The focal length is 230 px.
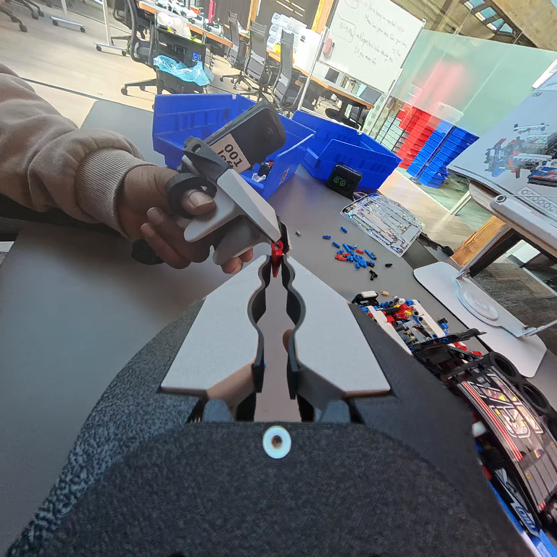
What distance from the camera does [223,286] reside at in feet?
0.34

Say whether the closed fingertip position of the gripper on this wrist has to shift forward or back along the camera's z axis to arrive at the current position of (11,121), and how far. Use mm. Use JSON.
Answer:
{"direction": "forward", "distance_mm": 60}

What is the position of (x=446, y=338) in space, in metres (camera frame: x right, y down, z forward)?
(0.156, 0.056, 0.217)

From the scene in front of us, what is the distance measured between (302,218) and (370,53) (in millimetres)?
3060

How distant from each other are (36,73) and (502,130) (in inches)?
139.03

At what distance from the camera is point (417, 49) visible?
415.9 cm

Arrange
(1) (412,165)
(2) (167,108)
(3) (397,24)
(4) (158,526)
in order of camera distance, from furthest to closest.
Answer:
1. (1) (412,165)
2. (3) (397,24)
3. (2) (167,108)
4. (4) (158,526)

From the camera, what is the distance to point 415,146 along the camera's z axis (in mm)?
4672

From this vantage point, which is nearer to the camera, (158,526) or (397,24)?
(158,526)

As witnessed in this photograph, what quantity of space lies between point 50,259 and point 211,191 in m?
0.19

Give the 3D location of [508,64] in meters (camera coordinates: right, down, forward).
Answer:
(3.035, -2.824, 3.085)

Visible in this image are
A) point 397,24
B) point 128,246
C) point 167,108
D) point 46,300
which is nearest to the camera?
point 46,300

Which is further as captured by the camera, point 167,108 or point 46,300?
point 167,108

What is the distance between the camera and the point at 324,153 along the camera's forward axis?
58.2 centimetres

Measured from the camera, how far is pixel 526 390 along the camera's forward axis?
313 millimetres

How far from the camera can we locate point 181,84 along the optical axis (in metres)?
2.15

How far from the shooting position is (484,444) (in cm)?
18.5

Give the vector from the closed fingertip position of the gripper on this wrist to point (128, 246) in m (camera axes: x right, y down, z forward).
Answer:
(-0.177, -0.023, 0.123)

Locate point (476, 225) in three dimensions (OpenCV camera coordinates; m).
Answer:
(3.039, -0.811, 3.581)

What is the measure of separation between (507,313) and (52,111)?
745mm

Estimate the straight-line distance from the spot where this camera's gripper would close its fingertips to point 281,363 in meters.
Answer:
0.13

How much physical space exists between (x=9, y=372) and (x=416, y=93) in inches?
234.12

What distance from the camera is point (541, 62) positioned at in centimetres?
281.0

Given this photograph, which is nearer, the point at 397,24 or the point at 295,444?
the point at 295,444

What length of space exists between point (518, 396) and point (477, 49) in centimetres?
540.8

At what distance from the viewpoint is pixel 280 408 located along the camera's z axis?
20.6cm

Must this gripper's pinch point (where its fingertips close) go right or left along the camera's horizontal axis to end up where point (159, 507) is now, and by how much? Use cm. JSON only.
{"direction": "left", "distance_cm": 2.1}
